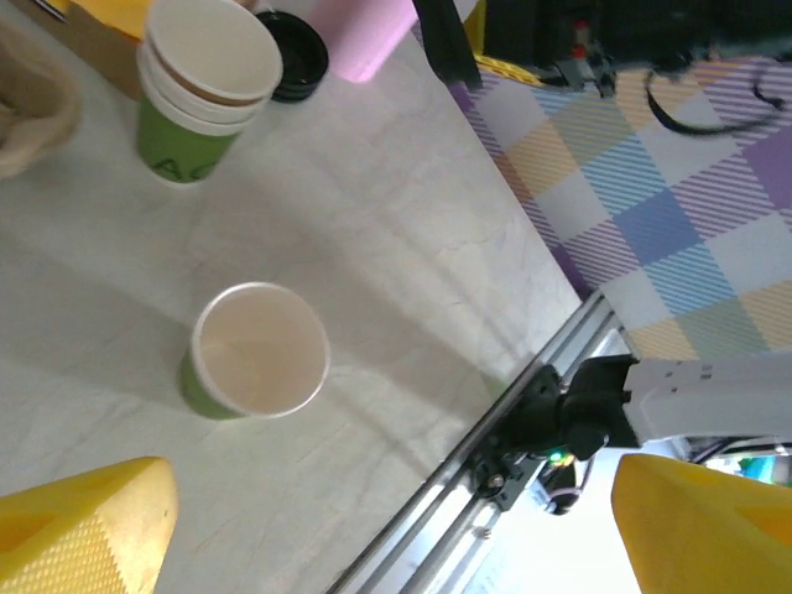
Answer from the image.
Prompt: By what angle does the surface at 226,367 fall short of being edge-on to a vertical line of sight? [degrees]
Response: 87°

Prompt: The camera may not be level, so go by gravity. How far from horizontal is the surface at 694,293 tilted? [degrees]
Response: 90°

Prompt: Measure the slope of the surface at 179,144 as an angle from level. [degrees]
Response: 83°

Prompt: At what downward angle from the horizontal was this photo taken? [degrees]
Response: 48°

